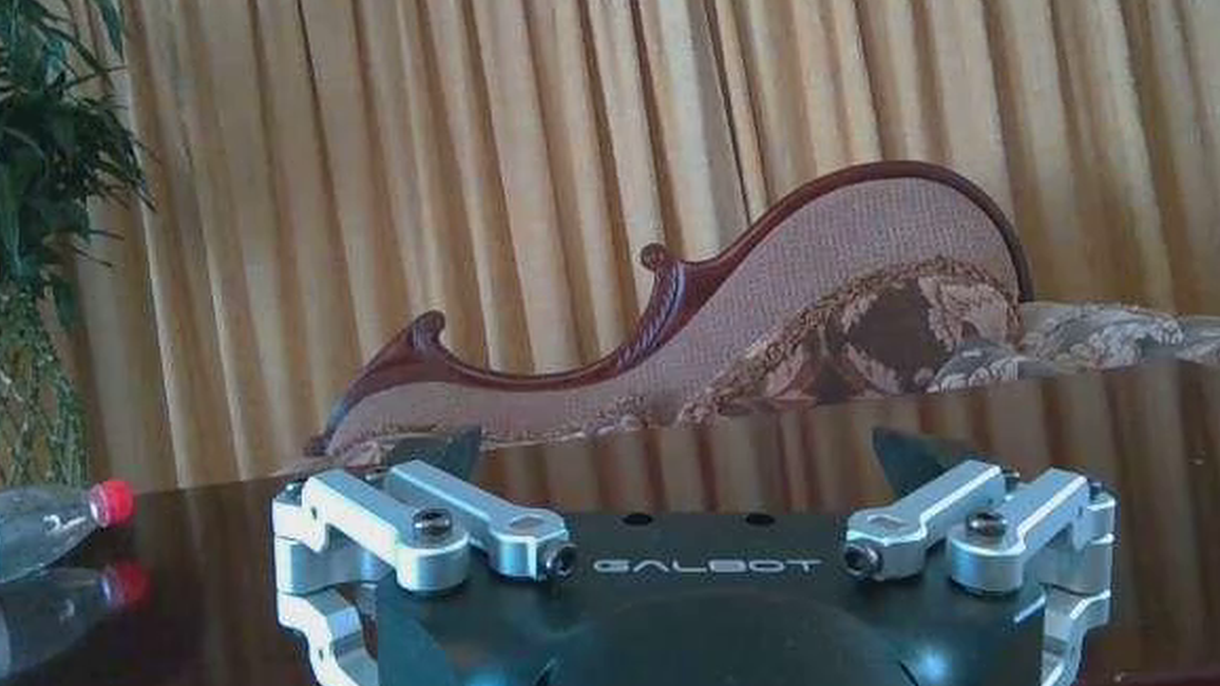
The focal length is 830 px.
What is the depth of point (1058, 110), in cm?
234.5
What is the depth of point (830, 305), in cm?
161.4
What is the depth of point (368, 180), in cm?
253.3
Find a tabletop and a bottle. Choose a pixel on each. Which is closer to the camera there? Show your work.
Tabletop: pixel (1155, 497), depth ≈ 42.2 cm
Bottle: pixel (39, 522), depth ≈ 57.2 cm
Compare the depths: 42.2 < 57.2
Answer: tabletop
